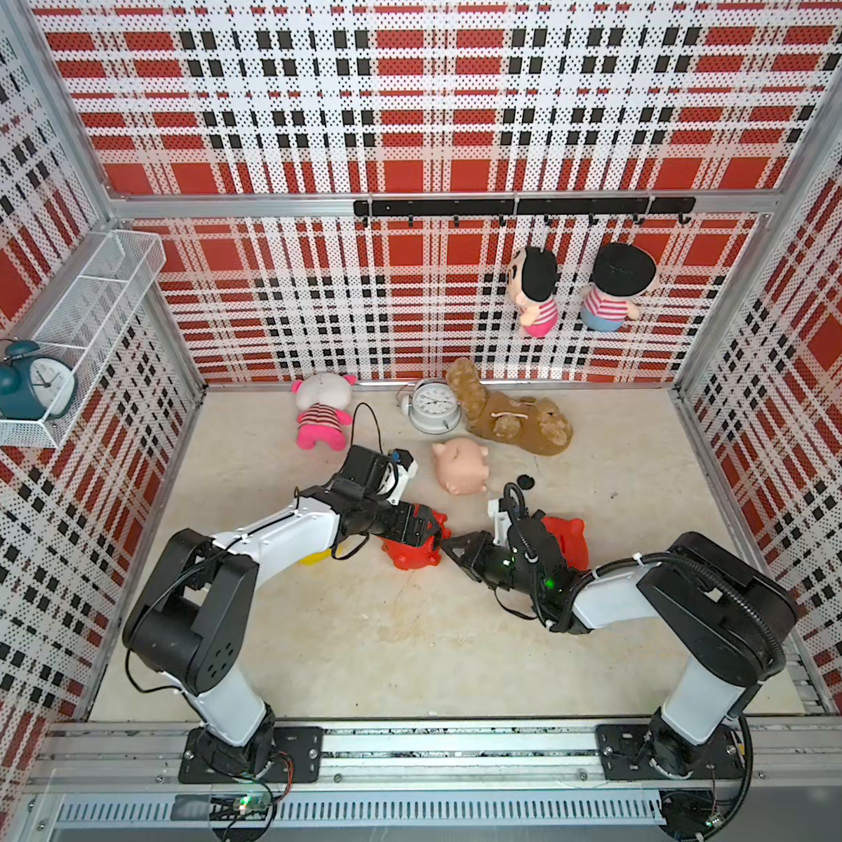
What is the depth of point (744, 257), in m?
1.00
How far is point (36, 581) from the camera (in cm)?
75.7
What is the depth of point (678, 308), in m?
1.12
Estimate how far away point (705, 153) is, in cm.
86.5
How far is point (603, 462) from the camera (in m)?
1.10
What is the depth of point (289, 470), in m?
1.09
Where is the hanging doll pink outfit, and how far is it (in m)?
(534, 274), 0.954 m
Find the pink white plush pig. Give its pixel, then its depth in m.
(322, 419), 1.080 m
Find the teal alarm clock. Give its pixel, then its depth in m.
(21, 385), 0.622 m
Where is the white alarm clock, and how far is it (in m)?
(431, 407), 1.142 m
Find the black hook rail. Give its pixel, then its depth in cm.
(632, 209), 90.5 cm
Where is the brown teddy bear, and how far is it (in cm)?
(530, 424), 104.1 cm
